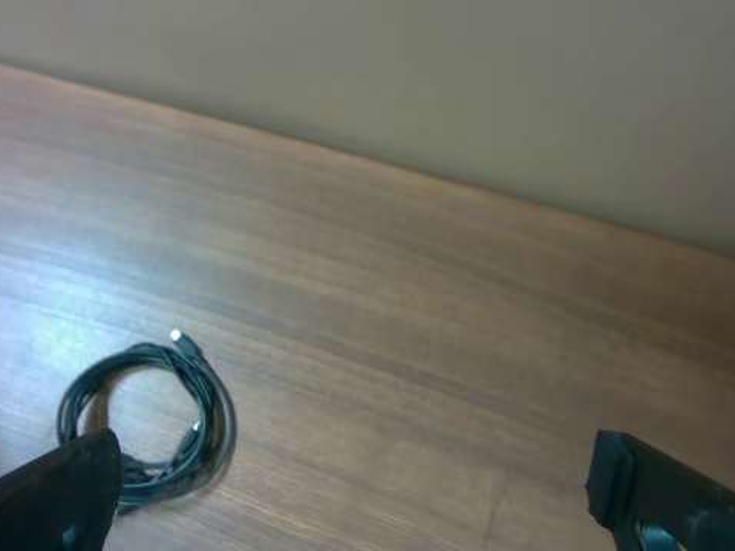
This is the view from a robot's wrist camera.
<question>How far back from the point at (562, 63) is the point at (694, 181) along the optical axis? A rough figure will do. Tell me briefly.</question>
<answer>The point at (694, 181) is 6 cm farther back.</answer>
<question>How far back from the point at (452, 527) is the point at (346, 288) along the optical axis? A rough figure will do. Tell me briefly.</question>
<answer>The point at (346, 288) is 10 cm farther back.</answer>
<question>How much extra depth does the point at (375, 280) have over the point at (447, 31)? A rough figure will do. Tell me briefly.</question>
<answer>Depth difference is 8 cm.</answer>
